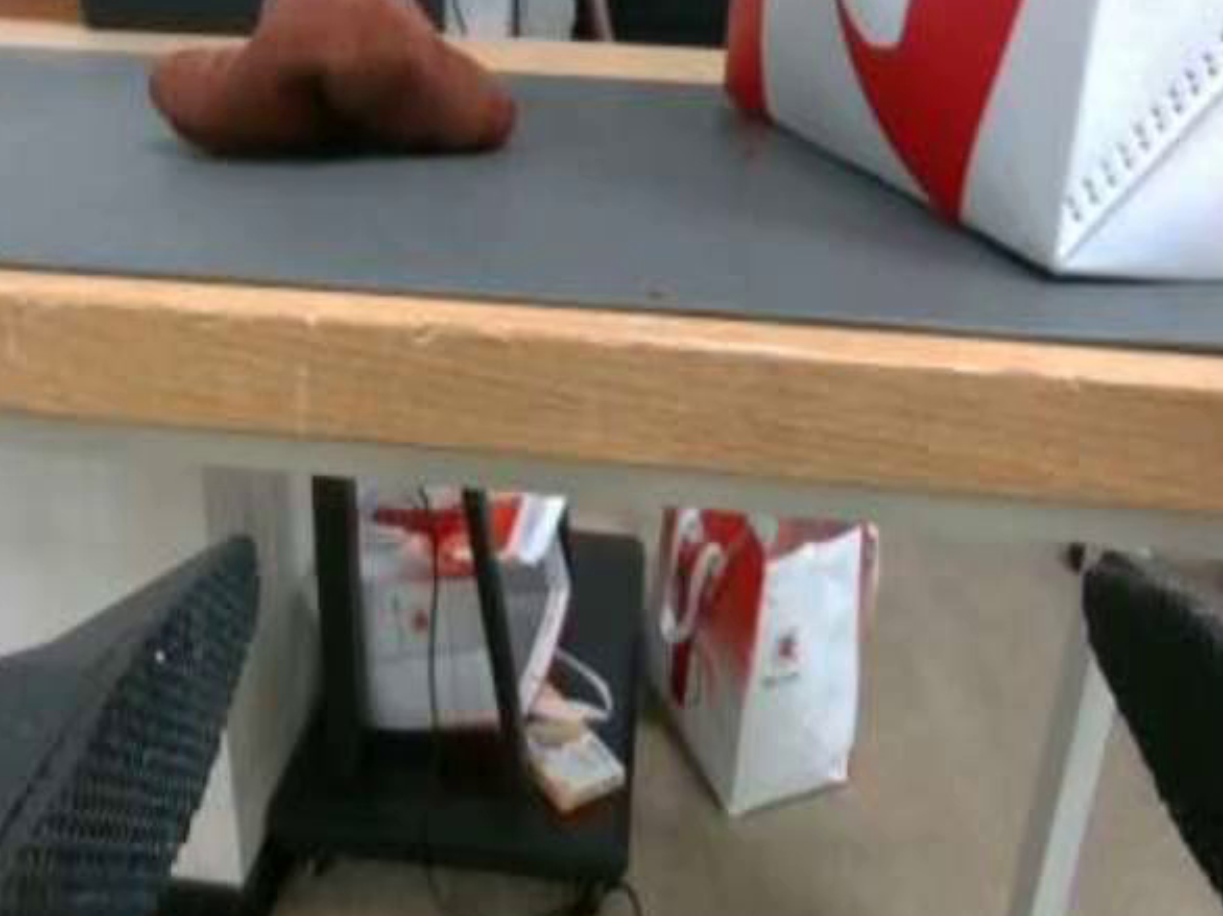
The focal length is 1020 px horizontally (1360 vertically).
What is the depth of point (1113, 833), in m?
1.273
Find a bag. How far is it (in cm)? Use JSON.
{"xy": [756, 616], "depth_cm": 127.9}
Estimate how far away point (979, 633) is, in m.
1.650
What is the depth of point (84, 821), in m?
0.077
